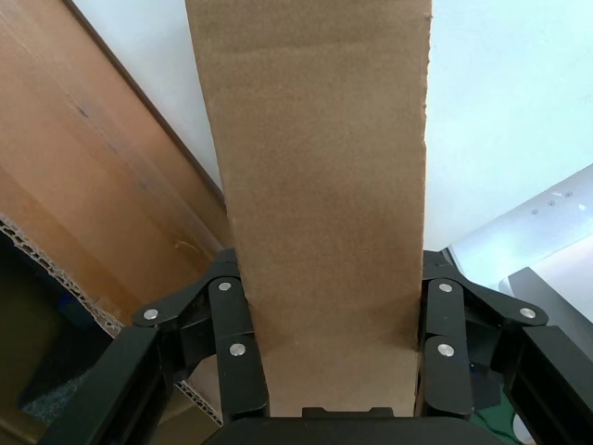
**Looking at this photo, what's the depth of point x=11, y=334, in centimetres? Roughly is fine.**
42 centimetres.

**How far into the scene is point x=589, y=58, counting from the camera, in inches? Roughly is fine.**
13 inches.

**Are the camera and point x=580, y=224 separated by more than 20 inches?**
Yes.

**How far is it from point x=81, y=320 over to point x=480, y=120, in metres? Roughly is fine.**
0.48 metres.

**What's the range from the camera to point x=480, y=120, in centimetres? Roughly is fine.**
35 centimetres.

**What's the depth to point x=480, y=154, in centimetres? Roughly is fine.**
37 centimetres.

